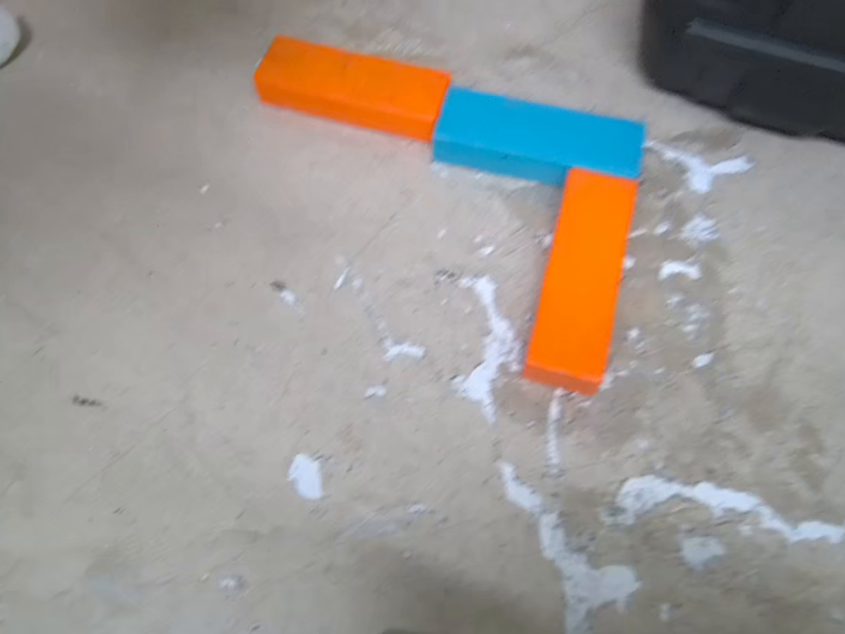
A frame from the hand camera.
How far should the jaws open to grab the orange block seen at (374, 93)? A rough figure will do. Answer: about 3 centimetres
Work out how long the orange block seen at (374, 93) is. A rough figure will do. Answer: about 9 centimetres
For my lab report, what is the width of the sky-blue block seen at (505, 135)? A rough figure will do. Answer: about 3 centimetres
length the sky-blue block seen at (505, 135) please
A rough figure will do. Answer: about 9 centimetres
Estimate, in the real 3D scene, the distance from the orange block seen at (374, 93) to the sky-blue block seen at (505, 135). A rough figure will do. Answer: about 6 centimetres
